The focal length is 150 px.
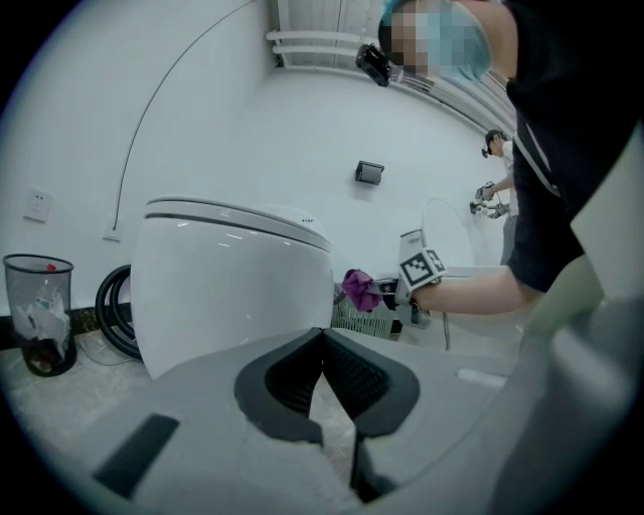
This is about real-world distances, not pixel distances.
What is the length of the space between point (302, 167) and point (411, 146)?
926mm

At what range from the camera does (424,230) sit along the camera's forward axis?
61.4cm

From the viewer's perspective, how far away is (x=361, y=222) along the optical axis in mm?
954

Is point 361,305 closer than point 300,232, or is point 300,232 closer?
point 300,232

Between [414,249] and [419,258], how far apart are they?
439 mm

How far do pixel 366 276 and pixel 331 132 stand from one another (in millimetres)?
1159

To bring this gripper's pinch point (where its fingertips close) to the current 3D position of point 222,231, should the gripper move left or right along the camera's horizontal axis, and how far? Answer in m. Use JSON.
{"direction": "left", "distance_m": 0.106}

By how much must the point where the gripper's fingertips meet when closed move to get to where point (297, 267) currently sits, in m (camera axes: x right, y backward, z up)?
(-0.036, -0.068, 0.041)

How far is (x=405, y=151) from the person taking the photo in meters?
0.986

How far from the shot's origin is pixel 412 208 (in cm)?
97.0

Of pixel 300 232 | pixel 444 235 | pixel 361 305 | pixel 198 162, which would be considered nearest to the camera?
pixel 300 232

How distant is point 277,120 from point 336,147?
56.6 cm

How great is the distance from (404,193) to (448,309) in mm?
987

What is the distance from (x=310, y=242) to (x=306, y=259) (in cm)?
2.2

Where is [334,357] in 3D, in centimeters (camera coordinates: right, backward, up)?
(0.9, -8.9, -6.7)

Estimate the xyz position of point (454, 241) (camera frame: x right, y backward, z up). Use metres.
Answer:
(0.989, -0.913, 0.107)

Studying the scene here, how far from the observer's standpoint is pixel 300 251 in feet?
0.591

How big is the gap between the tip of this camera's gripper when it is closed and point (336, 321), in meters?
0.613

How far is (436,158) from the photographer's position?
3.270ft

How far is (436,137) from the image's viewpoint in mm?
1016

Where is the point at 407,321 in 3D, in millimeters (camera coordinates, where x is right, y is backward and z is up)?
(195, -302, -148)

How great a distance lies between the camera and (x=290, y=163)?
0.956m

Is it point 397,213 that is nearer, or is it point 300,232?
point 300,232

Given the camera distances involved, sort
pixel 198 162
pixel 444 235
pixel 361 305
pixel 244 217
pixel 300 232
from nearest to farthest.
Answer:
pixel 244 217 < pixel 300 232 < pixel 361 305 < pixel 198 162 < pixel 444 235

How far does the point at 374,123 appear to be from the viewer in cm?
98.8

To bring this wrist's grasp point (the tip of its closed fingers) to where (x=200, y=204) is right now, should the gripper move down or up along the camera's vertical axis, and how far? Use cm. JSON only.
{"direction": "up", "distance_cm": 10.1}

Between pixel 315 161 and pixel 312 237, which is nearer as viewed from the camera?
pixel 312 237
